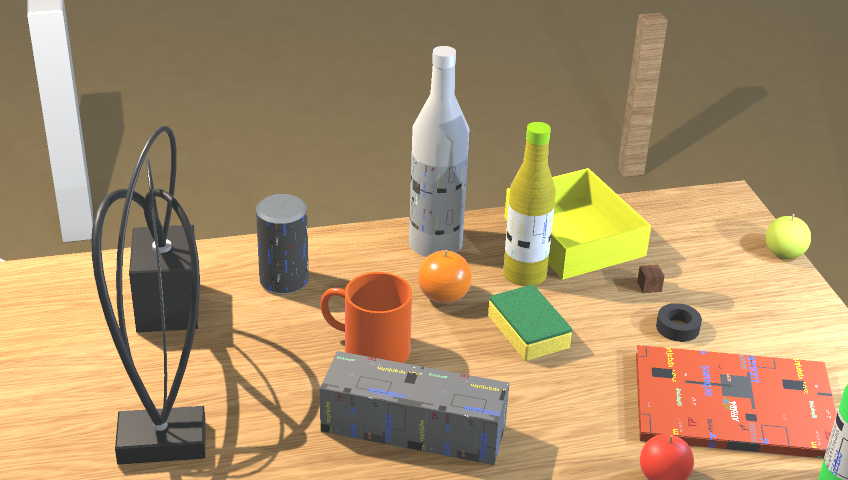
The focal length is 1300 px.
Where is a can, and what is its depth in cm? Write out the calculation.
Pixel: (282, 243)
Edge pixels: (281, 194), (283, 293)
Size in the image = sqrt((283 - 281)**2 + (293 - 194)**2) = 99 px
Real size ~ 13.2 cm
Depth = focal length * real size / size in the image = 1300 * 13.2 / 99 = 173.3 cm
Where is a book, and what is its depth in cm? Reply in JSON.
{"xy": [735, 401], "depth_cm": 157.0}
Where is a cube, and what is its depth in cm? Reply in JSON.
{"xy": [650, 278], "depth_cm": 174.9}
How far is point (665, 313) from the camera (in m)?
1.697
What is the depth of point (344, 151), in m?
3.823
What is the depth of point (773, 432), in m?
1.527
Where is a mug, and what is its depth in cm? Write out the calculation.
Pixel: (374, 326)
Edge pixels: (364, 355), (367, 273)
Size in the image = sqrt((367 - 364)**2 + (355 - 273)**2) = 82 px
Real size ~ 10.4 cm
Depth = focal length * real size / size in the image = 1300 * 10.4 / 82 = 164.9 cm
